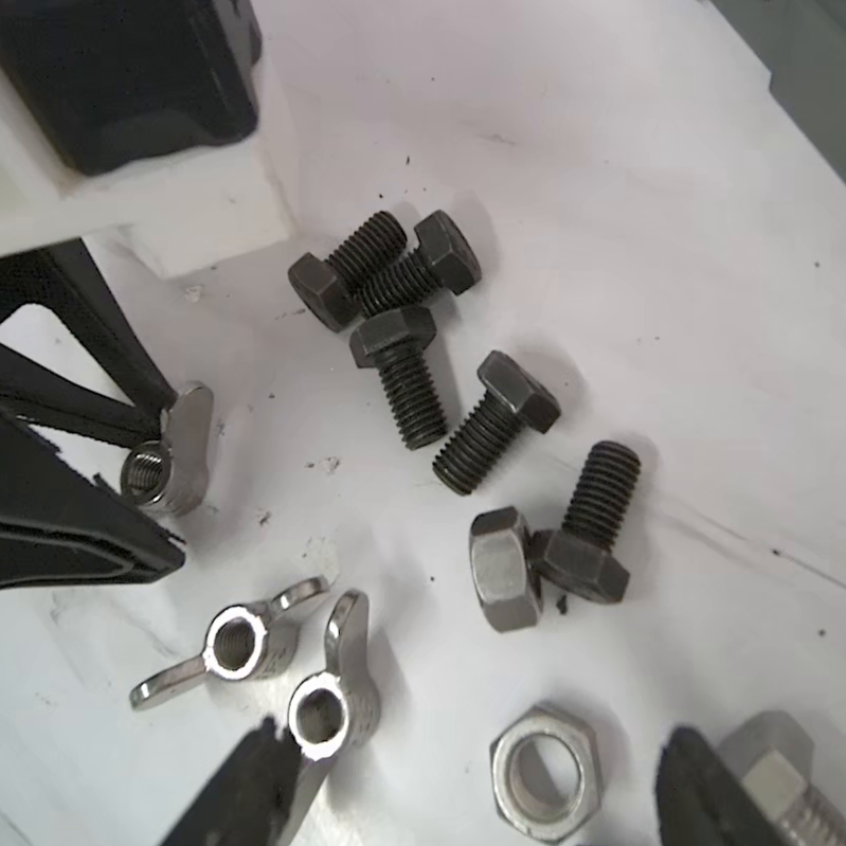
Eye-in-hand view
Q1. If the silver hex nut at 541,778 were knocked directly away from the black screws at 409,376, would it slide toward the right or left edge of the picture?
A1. right

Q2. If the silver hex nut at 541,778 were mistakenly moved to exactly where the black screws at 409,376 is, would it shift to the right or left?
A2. left

